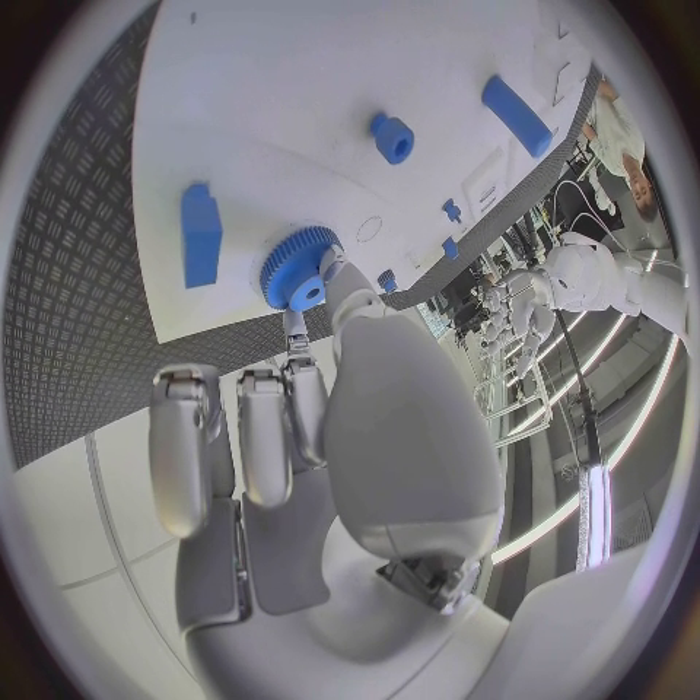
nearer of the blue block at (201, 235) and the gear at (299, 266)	blue block
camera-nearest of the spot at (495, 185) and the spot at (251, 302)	spot at (251, 302)
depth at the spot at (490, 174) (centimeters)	13.9
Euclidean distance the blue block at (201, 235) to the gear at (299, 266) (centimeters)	6.5
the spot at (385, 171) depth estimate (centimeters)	9.6
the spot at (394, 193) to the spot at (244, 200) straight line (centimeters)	9.8
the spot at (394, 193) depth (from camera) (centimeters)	11.7
